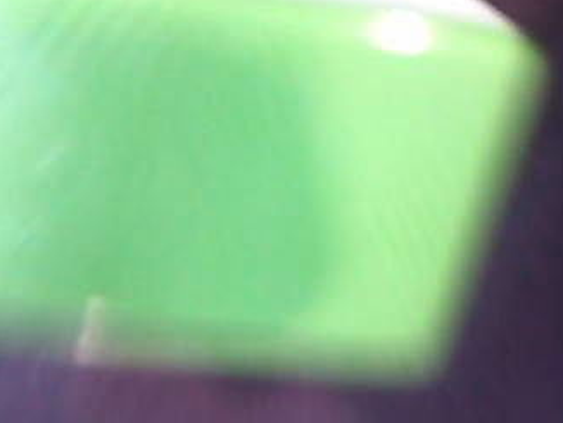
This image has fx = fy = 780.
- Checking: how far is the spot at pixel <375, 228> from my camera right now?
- 7.1 centimeters, roughly.
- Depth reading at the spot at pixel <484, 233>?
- It's 11.8 centimeters away.
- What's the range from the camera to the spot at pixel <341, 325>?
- Depth: 7.6 centimeters.
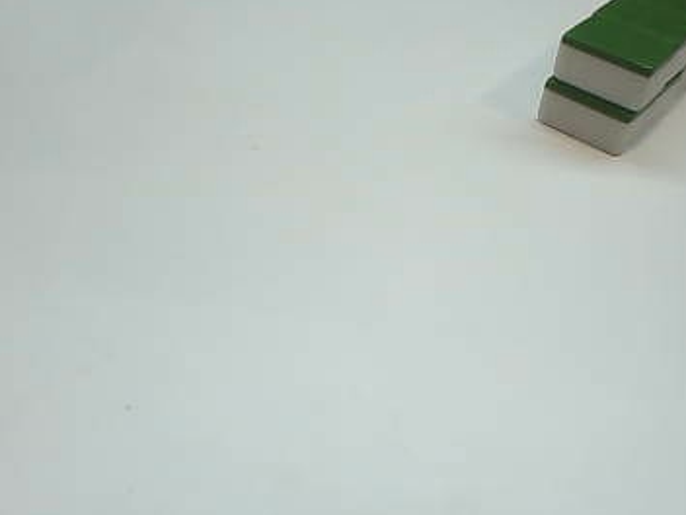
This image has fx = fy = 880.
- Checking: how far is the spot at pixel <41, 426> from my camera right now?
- 25.4 centimeters, roughly.
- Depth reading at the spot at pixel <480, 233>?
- It's 33.8 centimeters away.
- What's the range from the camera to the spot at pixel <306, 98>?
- Depth: 40.3 centimeters.
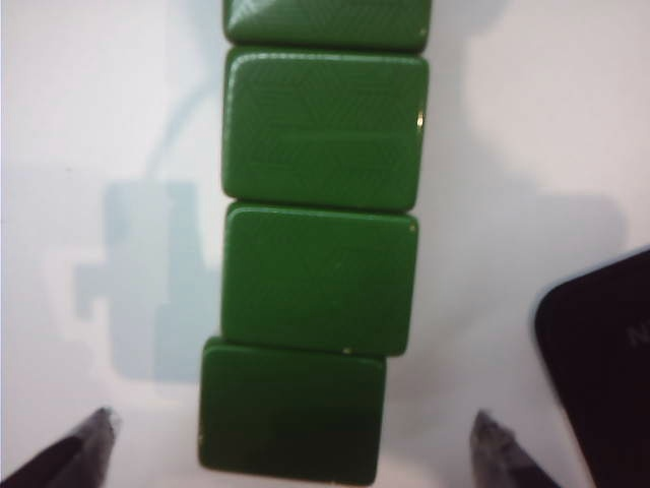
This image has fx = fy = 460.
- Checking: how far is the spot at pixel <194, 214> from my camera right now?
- 14.8 centimeters, roughly.
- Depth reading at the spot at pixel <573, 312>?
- It's 14.1 centimeters away.
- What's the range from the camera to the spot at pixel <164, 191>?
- Depth: 14.7 centimeters.
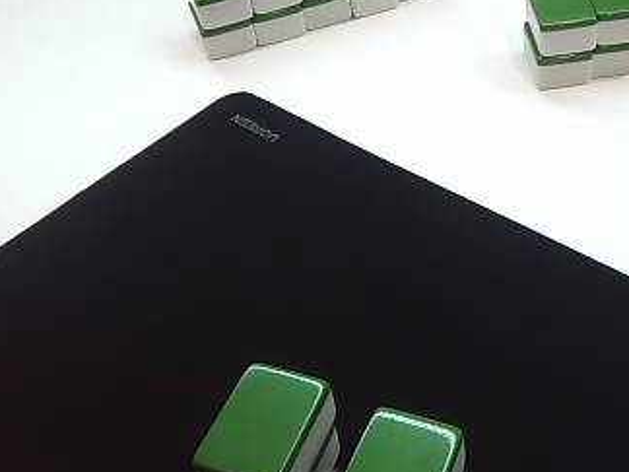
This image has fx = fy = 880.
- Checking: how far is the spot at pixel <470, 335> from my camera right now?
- 38.3 centimeters, roughly.
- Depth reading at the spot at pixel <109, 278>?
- It's 44.4 centimeters away.
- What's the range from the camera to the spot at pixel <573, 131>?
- Depth: 47.1 centimeters.
